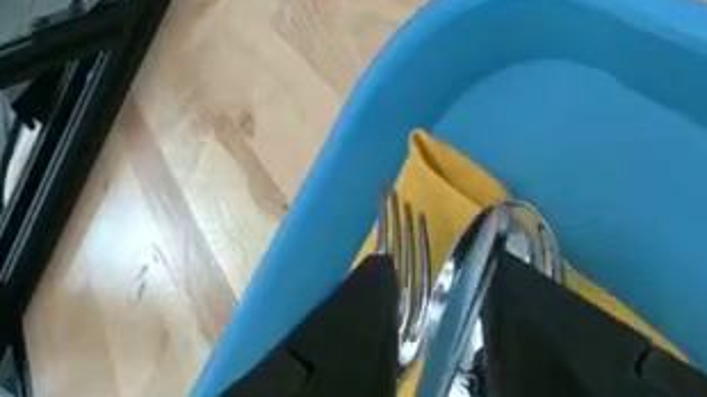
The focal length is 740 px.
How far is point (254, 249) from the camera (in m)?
0.299
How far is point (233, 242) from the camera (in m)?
0.313
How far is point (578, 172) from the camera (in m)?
0.186
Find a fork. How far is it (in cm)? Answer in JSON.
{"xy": [413, 249], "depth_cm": 19.0}
